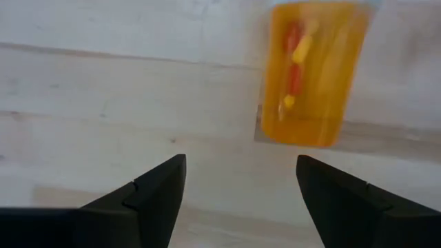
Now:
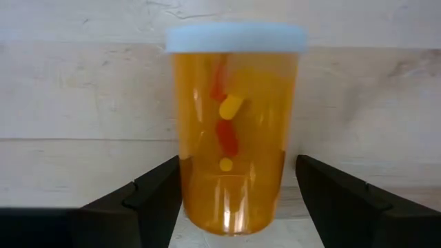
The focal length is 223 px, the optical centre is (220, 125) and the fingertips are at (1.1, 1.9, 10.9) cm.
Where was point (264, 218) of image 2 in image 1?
[329, 138]
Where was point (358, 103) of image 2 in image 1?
[416, 51]
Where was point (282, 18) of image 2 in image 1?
out of view
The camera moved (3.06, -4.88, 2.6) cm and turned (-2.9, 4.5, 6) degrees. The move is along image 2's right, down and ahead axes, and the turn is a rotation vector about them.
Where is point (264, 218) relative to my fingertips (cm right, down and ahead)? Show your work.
Match in image 1: (329, 138)
Lens distortion: small
Corrected for the turn = (329, 138) rotated by (2.9, -4.5, -6) degrees = (308, 116)
Shift in y = 116 − 218 = -102 px
Pixels from centre = 116 − 125 = -9 px
Depth = (focal length × move down − pixels from centre × move ahead) ÷ shift = (223 × (-4.88) − (-9) × 2.6) ÷ (-102) = (-1088.24 − (-23.4)) ÷ (-102) = -1064.84 ÷ (-102) = 10.4 cm
Right of the camera = (x − centre x) × depth ÷ focal length = (264 − 220) × 10.4 ÷ 223 = 2.1 cm
Down from the camera = (y − centre y) × depth ÷ focal length = (218 − 125) × 10.4 ÷ 223 = 4.3 cm
Offset = (right, down, depth) − fingertips = (2.1, 4.3, 10.4) − (1.1, 1.9, 10.9) = (1.0, 2.4, -0.5) cm
Between the fingers? no
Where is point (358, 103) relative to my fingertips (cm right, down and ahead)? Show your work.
Match in image 1: (416, 51)
Lens distortion: small
Corrected for the turn = (416, 51) rotated by (2.9, -4.5, -6) degrees = (382, 25)
Shift in y = 25 − 103 = -78 px
Pixels from centre = 25 − 125 = -100 px
Depth = (focal length × move down − pixels from centre × move ahead) ÷ shift = (223 × (-4.88) − (-100) × 2.6) ÷ (-78) = (-1088.24 − (-260)) ÷ (-78) = -828.24 ÷ (-78) = 10.6 cm
Right of the camera = (x − centre x) × depth ÷ focal length = (358 − 220) × 10.6 ÷ 223 = 6.6 cm
Down from the camera = (y − centre y) × depth ÷ focal length = (103 − 125) × 10.6 ÷ 223 = -1.0 cm
Offset = (right, down, depth) − fingertips = (6.6, -1.0, 10.6) − (1.1, 1.9, 10.9) = (5.5, -2.9, -0.3) cm
Between the fingers? no
